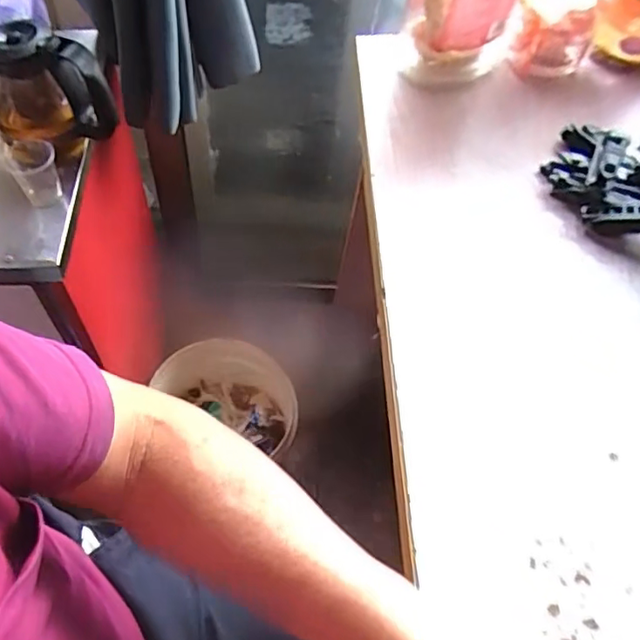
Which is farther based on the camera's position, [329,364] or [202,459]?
[329,364]

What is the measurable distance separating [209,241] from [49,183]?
1.09m

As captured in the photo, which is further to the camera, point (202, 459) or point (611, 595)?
point (611, 595)

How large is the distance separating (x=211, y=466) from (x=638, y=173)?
1.494ft

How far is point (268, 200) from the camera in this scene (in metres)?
1.50

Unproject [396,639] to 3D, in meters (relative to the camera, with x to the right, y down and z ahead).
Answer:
(0.032, 0.146, 0.266)

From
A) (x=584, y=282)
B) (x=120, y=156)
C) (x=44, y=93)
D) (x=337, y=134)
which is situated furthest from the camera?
(x=337, y=134)

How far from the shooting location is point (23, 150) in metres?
0.60

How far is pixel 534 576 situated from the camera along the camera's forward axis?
361 mm

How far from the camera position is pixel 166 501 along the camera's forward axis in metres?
0.31

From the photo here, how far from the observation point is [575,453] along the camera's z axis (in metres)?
0.41

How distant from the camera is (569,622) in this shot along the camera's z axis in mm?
349

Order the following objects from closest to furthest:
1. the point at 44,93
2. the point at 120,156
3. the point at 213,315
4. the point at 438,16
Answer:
the point at 438,16
the point at 44,93
the point at 120,156
the point at 213,315

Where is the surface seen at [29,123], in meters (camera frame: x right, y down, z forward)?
(-0.327, -0.220, 0.584)

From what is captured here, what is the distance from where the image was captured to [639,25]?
1.952 ft

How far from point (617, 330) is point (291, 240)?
3.817 ft

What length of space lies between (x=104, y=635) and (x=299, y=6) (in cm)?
115.7

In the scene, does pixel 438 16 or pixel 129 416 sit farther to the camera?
pixel 438 16

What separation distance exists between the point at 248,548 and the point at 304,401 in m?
1.10

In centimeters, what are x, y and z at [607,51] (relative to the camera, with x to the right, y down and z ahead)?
(28.3, -27.2, 62.3)

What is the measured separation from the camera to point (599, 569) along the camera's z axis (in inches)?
14.43

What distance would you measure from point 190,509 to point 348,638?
0.10m

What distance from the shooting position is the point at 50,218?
57.5 centimetres
